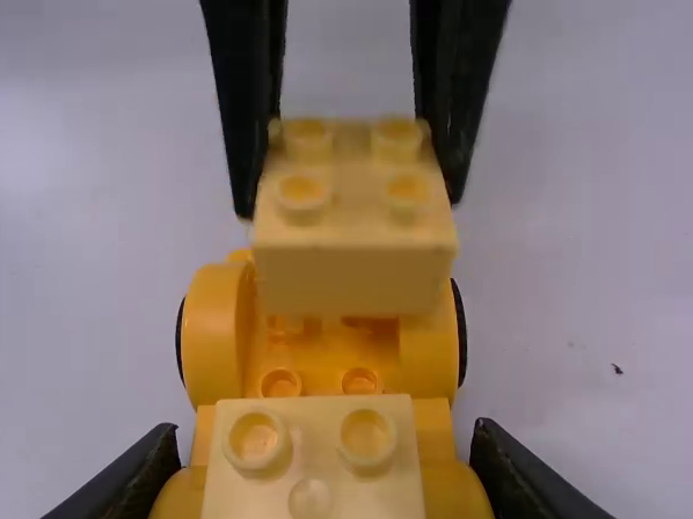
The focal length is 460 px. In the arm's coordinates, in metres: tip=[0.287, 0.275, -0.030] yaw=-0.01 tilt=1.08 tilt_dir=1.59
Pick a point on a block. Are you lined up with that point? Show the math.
Block: at (313, 475)
Where the gripper would land if lowered straight down: (326, 449)
Offset right in the image ≈ -0.001 m
Offset up in the image ≈ -0.011 m
Image right, in the arm's axes = (cos(yaw), sin(yaw)) = (cos(-0.01), sin(-0.01)) = (1.000, -0.010)
Image up, in the arm's axes = (-sin(yaw), cos(yaw)) = (0.010, 1.000)
Move = offset right · image right + offset up · image up = -0.001 · (1.000, -0.010) + (-0.011) · (0.010, 1.000) = (-0.001, -0.011) m
Goal = tip + move = (0.287, 0.275) + (-0.001, -0.011) = (0.286, 0.264) m
Length of the move = √((-0.001)² + (-0.011)²) = 0.011 m
Lined up (within 0.02 m)? 0.011 < 0.02, so yes
